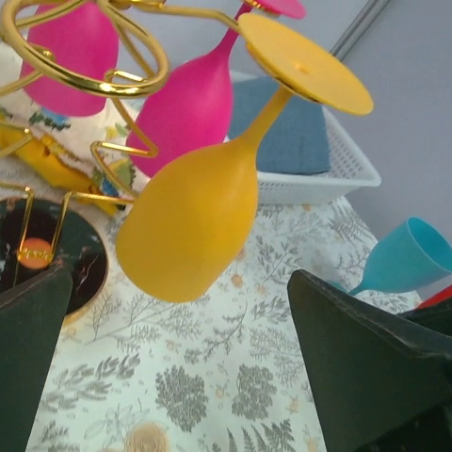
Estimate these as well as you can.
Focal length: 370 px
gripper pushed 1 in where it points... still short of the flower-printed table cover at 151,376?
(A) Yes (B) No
(A)
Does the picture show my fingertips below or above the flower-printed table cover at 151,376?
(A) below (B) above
(B)
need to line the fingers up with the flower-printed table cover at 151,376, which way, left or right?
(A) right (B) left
(B)
